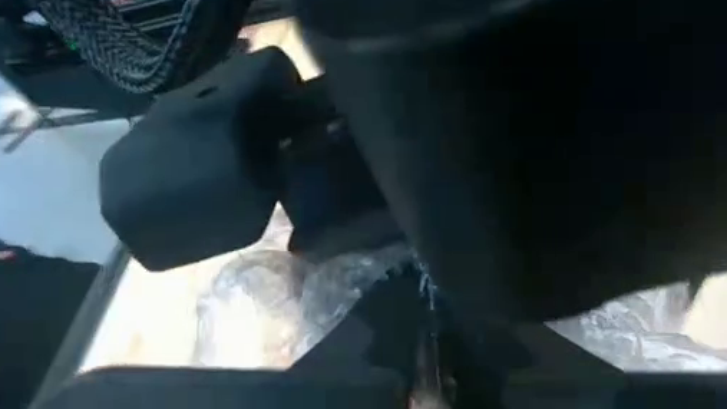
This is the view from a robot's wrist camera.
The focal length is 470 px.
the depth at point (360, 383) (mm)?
about 34 mm
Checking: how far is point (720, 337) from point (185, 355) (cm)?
about 22.7 cm
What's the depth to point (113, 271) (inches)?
about 10.9 in
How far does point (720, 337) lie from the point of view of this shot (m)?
about 0.168 m
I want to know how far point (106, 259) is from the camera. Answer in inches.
about 11.2 in
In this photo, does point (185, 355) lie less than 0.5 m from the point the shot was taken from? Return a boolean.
true
